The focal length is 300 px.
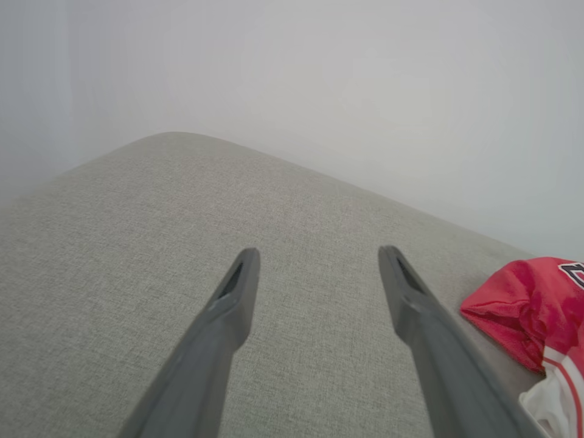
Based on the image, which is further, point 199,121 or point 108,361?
point 199,121

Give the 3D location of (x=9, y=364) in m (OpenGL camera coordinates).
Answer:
(-0.172, -0.089, -0.189)

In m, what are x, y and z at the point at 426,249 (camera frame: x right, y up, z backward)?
(0.162, -0.036, -0.345)

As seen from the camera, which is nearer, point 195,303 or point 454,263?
point 195,303

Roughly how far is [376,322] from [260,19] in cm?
54.4

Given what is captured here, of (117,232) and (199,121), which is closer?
(117,232)

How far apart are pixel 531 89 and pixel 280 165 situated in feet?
1.656

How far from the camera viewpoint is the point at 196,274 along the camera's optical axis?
259 mm

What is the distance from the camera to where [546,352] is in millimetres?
228

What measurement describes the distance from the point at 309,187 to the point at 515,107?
0.464m

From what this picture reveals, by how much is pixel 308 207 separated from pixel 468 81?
0.425 meters

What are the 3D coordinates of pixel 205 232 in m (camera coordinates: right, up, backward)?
(-0.083, -0.013, -0.299)

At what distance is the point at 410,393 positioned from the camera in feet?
0.706

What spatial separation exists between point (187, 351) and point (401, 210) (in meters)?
0.391

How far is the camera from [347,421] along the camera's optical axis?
197 millimetres

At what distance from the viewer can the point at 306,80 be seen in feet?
1.876

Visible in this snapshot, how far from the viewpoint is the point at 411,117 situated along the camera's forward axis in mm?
574

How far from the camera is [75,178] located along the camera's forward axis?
32.8cm

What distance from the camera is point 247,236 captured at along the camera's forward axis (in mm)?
306

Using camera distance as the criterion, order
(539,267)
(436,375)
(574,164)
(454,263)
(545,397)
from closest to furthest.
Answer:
(436,375)
(545,397)
(539,267)
(454,263)
(574,164)

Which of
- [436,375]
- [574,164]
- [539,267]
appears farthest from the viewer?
[574,164]

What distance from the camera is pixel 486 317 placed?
0.270 m

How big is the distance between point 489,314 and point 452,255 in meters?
0.089
